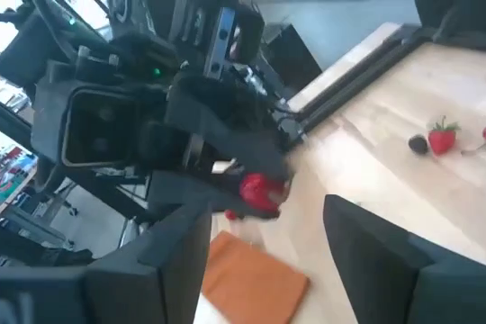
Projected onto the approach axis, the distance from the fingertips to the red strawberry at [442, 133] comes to 0.286 m.
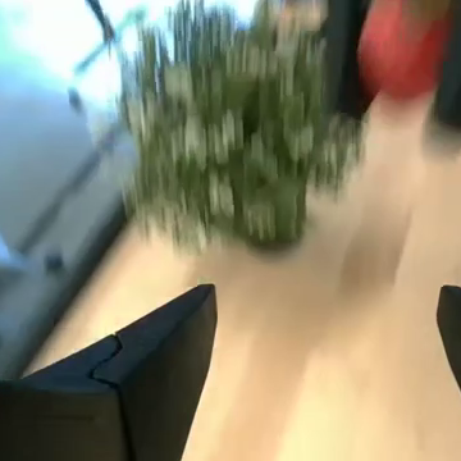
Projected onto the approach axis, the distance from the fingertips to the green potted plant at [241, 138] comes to 0.139 m.
